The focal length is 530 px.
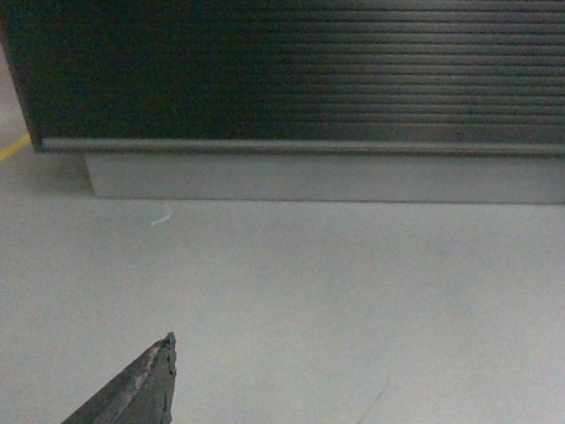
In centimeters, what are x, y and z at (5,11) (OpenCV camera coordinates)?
(-60.0, -43.9, 125.0)

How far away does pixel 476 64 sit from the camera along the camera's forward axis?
3.688 ft

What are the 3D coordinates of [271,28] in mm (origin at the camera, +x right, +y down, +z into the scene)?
(-21, -397, 1175)

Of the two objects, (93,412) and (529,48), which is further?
(529,48)

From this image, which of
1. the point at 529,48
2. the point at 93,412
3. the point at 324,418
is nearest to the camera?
the point at 93,412

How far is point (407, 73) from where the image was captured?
1.165 metres

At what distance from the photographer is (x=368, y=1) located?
1104 millimetres

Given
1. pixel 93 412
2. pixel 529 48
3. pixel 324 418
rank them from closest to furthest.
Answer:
1. pixel 93 412
2. pixel 324 418
3. pixel 529 48

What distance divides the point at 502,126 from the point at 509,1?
26.7 cm

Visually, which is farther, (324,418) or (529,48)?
(529,48)

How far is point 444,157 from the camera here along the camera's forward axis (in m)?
1.259

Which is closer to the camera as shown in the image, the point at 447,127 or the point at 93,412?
the point at 93,412

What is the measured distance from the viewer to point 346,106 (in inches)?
48.42

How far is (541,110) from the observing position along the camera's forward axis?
1.145m

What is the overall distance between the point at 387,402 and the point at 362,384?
0.054 m

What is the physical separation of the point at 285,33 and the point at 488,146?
1.736 feet

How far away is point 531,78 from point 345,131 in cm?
42.7

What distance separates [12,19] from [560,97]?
1.221 metres

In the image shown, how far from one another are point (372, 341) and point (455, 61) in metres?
0.626

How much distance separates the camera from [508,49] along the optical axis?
1.098m

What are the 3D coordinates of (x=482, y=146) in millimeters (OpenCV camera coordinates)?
(469, -155, 1215)

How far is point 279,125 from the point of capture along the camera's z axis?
4.190ft

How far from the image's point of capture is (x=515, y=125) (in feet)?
3.848
